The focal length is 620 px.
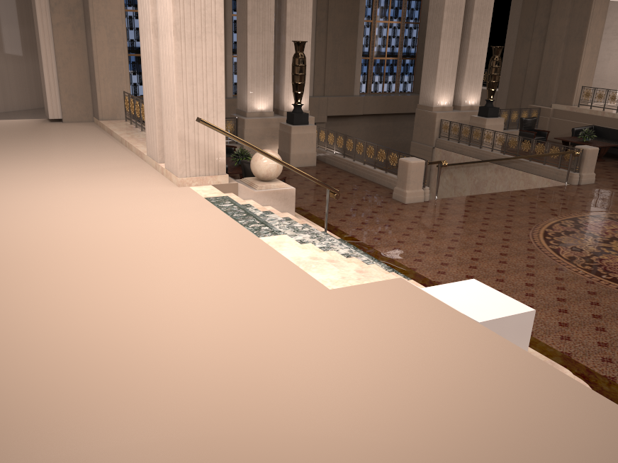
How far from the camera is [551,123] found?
67.2 ft

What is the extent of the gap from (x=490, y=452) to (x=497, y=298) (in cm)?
266

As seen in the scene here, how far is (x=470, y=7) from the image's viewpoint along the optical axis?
18.3m

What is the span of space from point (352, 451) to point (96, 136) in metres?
10.6

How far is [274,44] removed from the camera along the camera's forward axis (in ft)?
53.9

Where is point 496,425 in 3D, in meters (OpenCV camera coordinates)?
(1.10, 1.14, 3.59)

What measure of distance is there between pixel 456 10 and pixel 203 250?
1416 centimetres

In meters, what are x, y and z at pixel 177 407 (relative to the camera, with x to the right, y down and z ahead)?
(-0.79, 1.05, 3.63)

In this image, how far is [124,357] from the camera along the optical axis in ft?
13.7

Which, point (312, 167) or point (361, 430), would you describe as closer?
point (361, 430)

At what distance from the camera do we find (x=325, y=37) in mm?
23711

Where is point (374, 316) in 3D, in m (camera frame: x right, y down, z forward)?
(0.53, 0.68, 4.97)

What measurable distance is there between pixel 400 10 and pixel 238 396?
79.3 feet

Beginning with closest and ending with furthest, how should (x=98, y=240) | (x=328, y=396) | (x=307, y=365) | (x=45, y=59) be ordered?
1. (x=328, y=396)
2. (x=307, y=365)
3. (x=98, y=240)
4. (x=45, y=59)

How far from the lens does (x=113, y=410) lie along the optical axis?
141 inches

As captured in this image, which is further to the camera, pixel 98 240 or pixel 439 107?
pixel 439 107

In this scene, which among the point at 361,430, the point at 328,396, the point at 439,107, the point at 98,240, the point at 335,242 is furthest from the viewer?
the point at 439,107

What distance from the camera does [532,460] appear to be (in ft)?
10.8

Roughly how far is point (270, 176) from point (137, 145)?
2825mm

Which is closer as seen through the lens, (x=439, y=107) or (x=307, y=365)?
(x=307, y=365)

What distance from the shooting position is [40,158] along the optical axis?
33.8 ft

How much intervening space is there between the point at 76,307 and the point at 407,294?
276 cm

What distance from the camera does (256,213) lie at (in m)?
8.20
